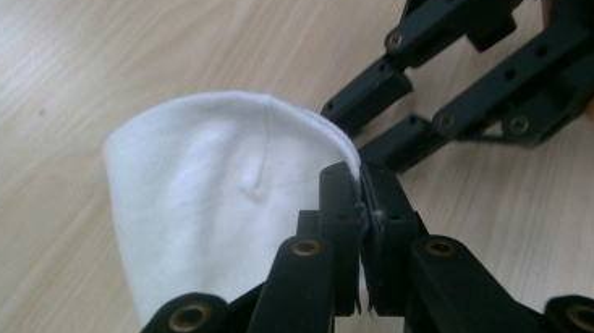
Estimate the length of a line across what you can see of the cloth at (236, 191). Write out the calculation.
Actual span ≈ 8.7 cm
Endpoints: (115, 222), (358, 160)
Span in the image = √((358 − 115)² + (222 − 160)²) = 251 px
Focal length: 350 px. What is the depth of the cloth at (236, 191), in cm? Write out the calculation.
Distance = focal length × actual span ÷ span in the image = 350 × 8.7 ÷ 251 = 12.1 cm
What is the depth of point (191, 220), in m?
0.12
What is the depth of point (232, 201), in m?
0.12
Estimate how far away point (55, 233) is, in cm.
14.4
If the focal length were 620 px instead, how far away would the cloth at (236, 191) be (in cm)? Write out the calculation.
Distance = focal length × actual span ÷ span in the image = 620 × 8.7 ÷ 251 = 21.5 cm
